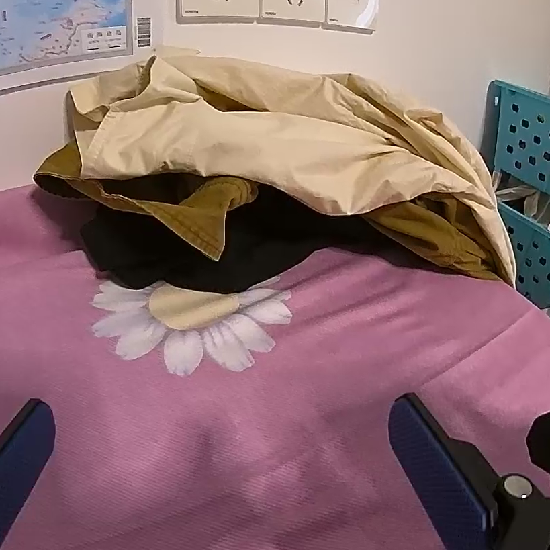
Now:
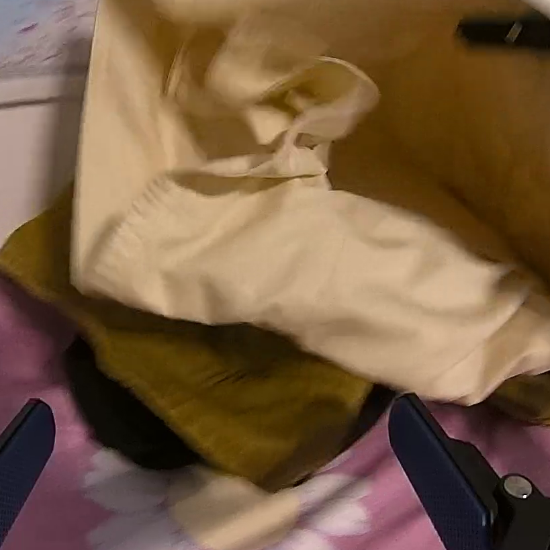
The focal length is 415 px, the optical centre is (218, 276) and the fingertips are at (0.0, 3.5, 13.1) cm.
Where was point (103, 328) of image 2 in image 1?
[103, 191]
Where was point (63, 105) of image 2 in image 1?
[72, 80]
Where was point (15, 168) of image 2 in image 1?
[46, 123]
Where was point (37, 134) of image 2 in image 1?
[59, 101]
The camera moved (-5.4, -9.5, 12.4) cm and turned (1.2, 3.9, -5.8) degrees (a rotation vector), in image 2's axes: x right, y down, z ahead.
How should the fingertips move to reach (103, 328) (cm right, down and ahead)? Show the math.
Same point in image 1: (103, 191)
Lens distortion: small
Corrected for the turn = (103, 191) rotated by (-1.2, -3.9, 5.8) degrees = (82, 186)
Parallax in y = 186 − 328 = -142 px
Pixels from centre = 186 − 276 = -90 px
Depth = (focal length × move down − pixels from centre × move ahead) / parallax = (415 × (-9.5) − (-90) × 12.4) / (-142) = (-3942.5 − (-1116)) / (-142) = -2826.5 / (-142) = 19.9 cm
Right of the camera ≈ -5.7 cm
Down from the camera ≈ 2.6 cm
From the fingertips = (right, down, depth) − fingertips = (-5.7, 2.6, 19.9) − (0.0, 3.5, 13.1) = (-5.7, -0.9, 6.8) cm
Between the fingers? no
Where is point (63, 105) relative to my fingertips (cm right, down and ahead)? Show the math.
Same point in image 1: (72, 80)
Lens distortion: too large to triangulate
Depth by eye ≈ 21.4 cm
Right of the camera ≈ -9.0 cm
Down from the camera ≈ -9.9 cm
From the fingertips = (right, down, depth) − fingertips = (-9.0, -9.9, 21.4) − (0.0, 3.5, 13.1) = (-9.0, -13.4, 8.3) cm
Between the fingers? no
